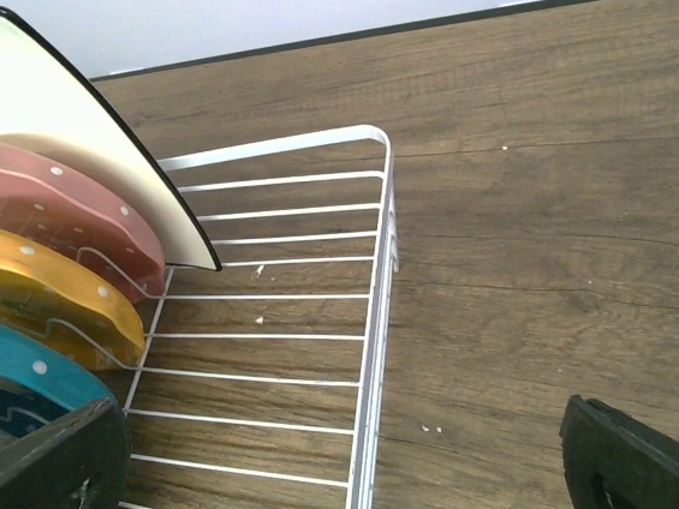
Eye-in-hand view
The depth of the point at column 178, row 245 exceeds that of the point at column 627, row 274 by 2.7 inches.
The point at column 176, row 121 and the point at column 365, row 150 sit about 10.0 inches from each other.
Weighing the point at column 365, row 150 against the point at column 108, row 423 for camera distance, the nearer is the point at column 108, row 423.
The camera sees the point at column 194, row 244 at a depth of 14.2 inches.
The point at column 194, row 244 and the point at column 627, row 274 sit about 11.9 inches from each other.
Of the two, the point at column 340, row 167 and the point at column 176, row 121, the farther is the point at column 176, row 121.
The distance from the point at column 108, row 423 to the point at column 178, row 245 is 11.5 inches.
